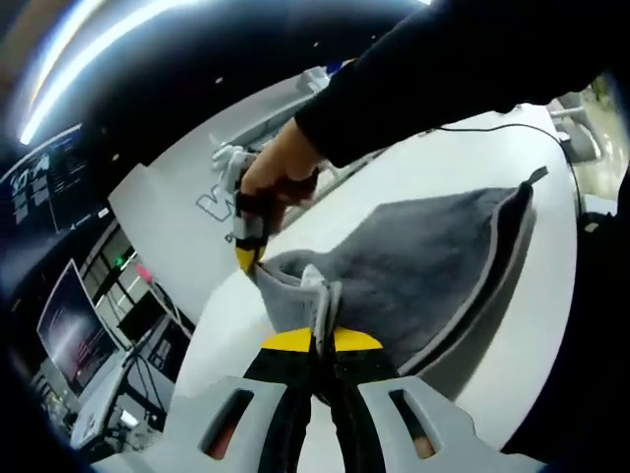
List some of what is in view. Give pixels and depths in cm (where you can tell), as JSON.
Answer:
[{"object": "black sleeve", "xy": [443, 70]}, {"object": "big white table", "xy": [463, 168], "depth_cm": 33.2}]

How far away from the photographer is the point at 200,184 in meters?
2.428

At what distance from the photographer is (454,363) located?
0.320 feet

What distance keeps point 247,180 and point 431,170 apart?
42.3 centimetres

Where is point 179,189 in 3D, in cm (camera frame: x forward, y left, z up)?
(231.0, 187.4, 62.1)

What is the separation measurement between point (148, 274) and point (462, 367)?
2.885 m

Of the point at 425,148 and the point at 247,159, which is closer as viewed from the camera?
the point at 247,159

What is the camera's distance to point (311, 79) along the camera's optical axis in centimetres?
232.9

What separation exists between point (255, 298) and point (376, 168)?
82.6 cm

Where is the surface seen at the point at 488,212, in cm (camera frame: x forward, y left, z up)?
(17.3, -19.0, 2.6)

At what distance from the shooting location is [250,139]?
2421 mm

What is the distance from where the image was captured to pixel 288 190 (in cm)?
25.7

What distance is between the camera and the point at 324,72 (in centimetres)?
238.4

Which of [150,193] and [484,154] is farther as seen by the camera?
[150,193]

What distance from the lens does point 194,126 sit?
2308mm

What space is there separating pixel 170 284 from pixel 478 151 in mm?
3113

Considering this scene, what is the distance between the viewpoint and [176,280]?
2262 mm

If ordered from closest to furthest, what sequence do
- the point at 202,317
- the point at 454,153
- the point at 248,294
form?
the point at 454,153
the point at 248,294
the point at 202,317
